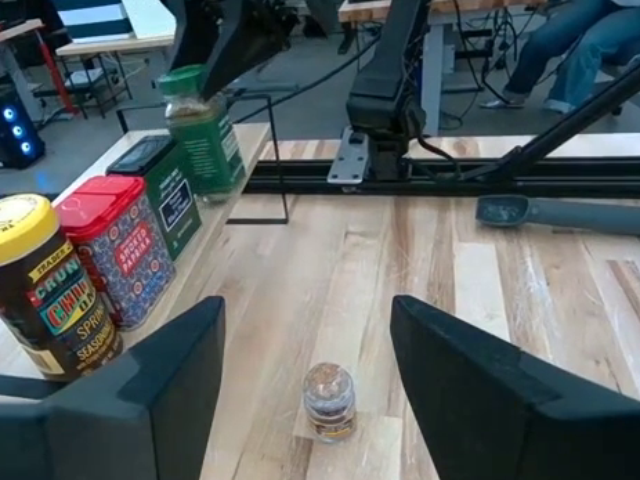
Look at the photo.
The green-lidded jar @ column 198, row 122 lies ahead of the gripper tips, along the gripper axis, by 26.3 centimetres.
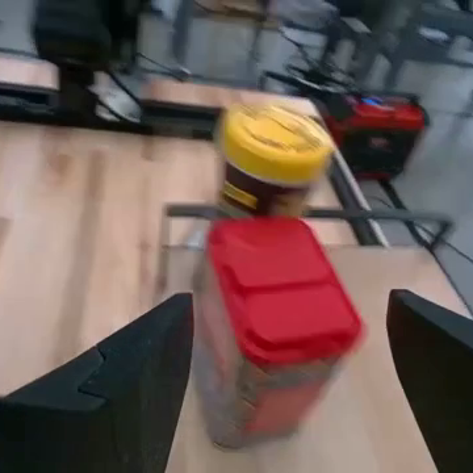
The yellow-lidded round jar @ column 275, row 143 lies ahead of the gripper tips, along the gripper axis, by 8.2 centimetres.
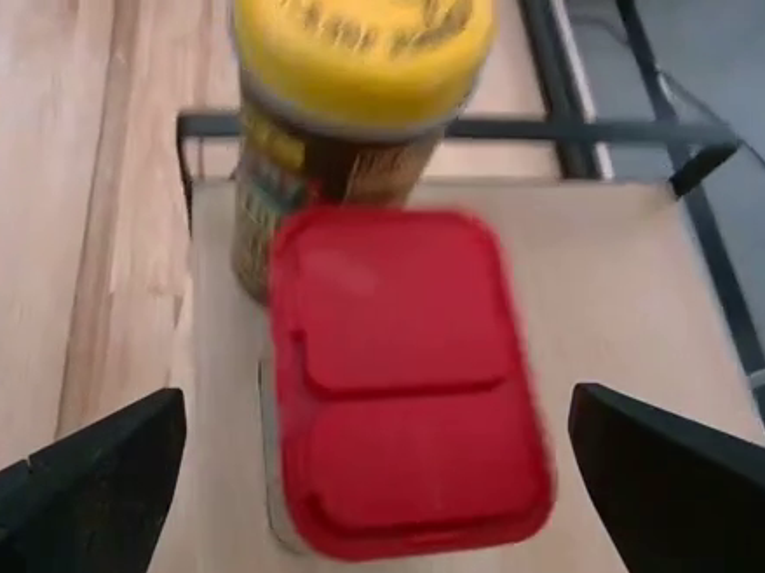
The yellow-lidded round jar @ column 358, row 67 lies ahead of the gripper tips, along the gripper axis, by 0.6 centimetres.
